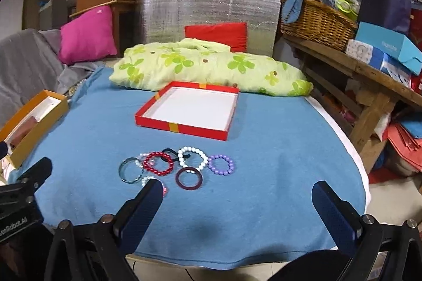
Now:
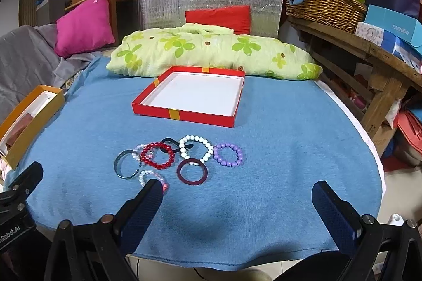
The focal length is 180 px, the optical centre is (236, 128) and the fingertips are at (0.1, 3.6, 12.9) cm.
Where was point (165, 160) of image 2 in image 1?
[165, 167]
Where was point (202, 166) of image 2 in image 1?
[197, 174]
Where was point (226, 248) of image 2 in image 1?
[219, 247]
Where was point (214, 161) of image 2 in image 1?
[208, 170]
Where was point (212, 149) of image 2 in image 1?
[206, 159]
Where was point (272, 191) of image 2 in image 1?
[259, 198]
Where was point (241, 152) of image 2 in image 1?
[232, 163]
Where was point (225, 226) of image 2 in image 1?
[217, 228]
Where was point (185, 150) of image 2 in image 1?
[183, 159]
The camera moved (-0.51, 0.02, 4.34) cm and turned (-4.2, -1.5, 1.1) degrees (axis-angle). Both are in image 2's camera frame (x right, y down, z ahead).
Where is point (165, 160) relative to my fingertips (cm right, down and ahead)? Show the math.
Same point in image 1: (165, 167)
Lens distortion: small
Without the rotation = (165, 167) rotated by (4.2, 1.5, -1.1) degrees = (172, 154)
Disparity in x = 172 - 165 = 7 px, too small to triangulate
Estimated depth ≈ 31.7 cm
Right of the camera ≈ -13.4 cm
Down from the camera ≈ 6.0 cm
Offset = (right, down, depth) - fingertips = (-13.4, 6.0, 31.7) - (0.1, 3.6, 12.9) = (-13.5, 2.4, 18.8) cm
Between the fingers? no
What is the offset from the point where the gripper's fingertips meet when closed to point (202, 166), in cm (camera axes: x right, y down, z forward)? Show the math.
Same point in image 1: (197, 174)
Lens distortion: small
Without the rotation = (197, 174) rotated by (4.2, 1.5, -1.1) degrees = (203, 161)
Disparity in y = 161 - 166 = -5 px, too small to triangulate
Estimated depth ≈ 30.1 cm
Right of the camera ≈ -5.8 cm
Down from the camera ≈ 6.6 cm
Offset = (right, down, depth) - fingertips = (-5.8, 6.6, 30.1) - (0.1, 3.6, 12.9) = (-5.9, 3.0, 17.2) cm
Between the fingers? no
